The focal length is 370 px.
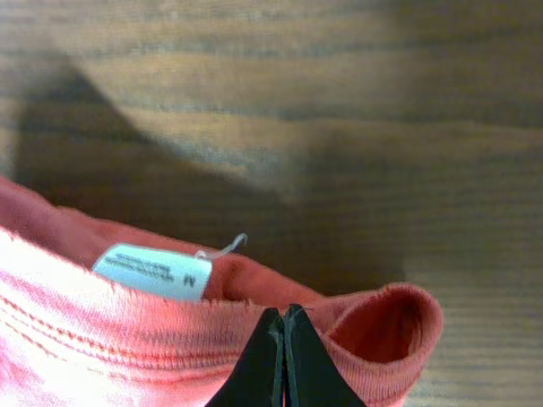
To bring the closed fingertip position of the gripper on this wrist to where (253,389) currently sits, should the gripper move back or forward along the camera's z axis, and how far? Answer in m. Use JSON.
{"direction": "back", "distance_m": 0.036}

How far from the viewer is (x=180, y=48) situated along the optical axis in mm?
153

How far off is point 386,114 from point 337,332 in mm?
84

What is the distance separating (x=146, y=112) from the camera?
153 mm

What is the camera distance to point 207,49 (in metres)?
0.15

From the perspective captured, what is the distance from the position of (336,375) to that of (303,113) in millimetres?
106

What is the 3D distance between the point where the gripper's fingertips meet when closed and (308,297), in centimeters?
4.0

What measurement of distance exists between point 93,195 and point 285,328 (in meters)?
0.11

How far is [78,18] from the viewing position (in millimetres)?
158

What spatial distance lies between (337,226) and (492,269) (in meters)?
0.06

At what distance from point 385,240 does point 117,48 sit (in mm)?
136

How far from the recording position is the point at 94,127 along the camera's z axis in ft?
0.51

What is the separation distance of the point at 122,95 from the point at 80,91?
1.9 centimetres

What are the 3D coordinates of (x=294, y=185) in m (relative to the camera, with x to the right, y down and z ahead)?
(0.009, -0.007, 0.145)

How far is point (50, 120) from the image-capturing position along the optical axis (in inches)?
6.22

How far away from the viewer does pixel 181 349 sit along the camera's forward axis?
0.11m

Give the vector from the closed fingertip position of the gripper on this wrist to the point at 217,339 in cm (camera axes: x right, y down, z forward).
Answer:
(-1.8, 0.5, 1.1)

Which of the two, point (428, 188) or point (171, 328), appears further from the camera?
point (428, 188)

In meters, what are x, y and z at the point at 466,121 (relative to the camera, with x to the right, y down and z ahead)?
(0.075, -0.032, 0.139)

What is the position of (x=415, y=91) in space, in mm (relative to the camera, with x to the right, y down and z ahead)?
(57, -44, 141)

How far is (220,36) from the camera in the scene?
15.1 centimetres

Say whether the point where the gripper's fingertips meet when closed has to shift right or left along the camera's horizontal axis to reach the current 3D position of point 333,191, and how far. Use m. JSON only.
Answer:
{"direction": "right", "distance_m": 0.022}

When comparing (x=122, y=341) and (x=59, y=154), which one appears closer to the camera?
(x=122, y=341)

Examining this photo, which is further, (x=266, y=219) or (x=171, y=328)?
(x=266, y=219)

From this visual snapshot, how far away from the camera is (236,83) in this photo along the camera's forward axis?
0.15 meters
